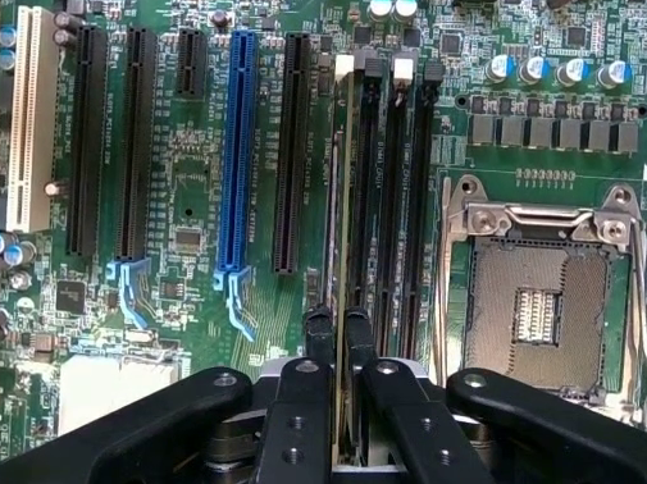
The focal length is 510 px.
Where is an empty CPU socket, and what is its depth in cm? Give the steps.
Location: (541, 301)
Edge pixels: (438, 280), (630, 293)
Size in the image = √((630 - 438)² + (293 - 280)²) = 192 px
Actual size ≈ 7.1 cm
Distance = focal length × actual size / size in the image = 510 × 7.1 / 192 = 18.9 cm
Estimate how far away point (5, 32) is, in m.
0.196
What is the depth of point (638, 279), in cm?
18.1
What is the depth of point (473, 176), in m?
0.188
